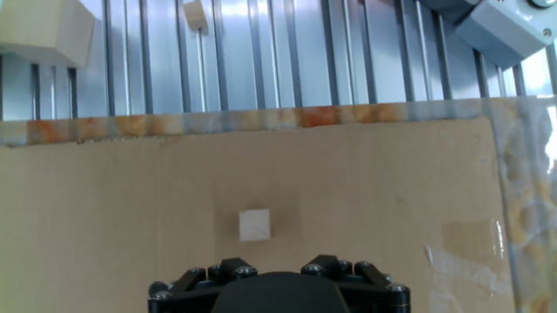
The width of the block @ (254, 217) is one inch.
